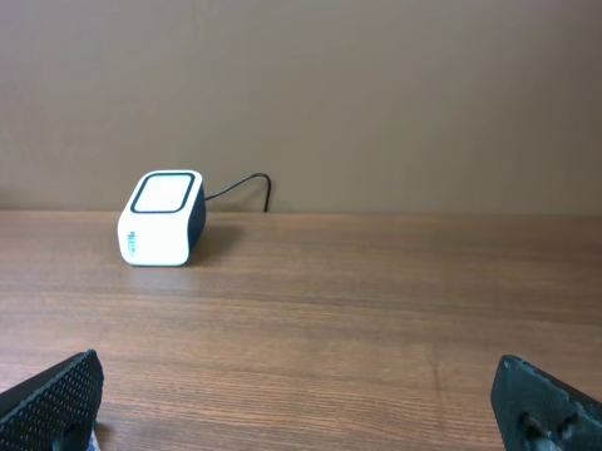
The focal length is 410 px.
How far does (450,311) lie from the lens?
1.329ft

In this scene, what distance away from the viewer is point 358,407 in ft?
1.009

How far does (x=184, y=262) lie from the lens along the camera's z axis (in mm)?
504

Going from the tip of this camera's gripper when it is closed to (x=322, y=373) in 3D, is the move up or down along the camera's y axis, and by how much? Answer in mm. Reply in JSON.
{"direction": "down", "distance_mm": 89}

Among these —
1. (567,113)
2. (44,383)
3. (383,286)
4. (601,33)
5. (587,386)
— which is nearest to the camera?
(44,383)

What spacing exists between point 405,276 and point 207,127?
355 millimetres

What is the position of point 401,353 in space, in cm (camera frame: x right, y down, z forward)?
(8.8, 11.2, 35.6)

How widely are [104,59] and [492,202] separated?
59.8cm

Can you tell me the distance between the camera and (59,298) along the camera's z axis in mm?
452

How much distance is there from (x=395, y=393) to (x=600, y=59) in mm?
479

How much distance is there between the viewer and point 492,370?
335 millimetres

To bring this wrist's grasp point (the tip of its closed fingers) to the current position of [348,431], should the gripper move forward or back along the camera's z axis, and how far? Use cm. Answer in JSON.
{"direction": "forward", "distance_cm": 19.4}

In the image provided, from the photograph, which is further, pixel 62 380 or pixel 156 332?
pixel 156 332

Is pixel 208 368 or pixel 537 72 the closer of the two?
pixel 208 368

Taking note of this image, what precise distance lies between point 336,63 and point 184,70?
0.698 feet

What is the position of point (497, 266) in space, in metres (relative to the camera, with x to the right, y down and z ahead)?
(0.229, 0.048, 0.475)

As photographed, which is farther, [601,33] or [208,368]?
[601,33]

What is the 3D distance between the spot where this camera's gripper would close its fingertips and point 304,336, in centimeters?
29.4

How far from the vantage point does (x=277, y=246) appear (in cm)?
54.1

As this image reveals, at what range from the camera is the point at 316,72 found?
21.50 inches

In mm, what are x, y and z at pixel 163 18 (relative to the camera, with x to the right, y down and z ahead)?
(-185, -279, 540)

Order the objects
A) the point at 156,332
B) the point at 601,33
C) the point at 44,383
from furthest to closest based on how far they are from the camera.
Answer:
the point at 601,33, the point at 156,332, the point at 44,383

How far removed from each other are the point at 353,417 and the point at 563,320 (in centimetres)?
23.5

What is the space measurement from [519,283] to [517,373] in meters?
0.407

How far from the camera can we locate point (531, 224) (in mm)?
568

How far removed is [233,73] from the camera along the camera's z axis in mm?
561

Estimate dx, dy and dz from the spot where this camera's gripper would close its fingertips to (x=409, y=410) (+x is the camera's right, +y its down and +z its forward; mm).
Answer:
(82, 104, 209)
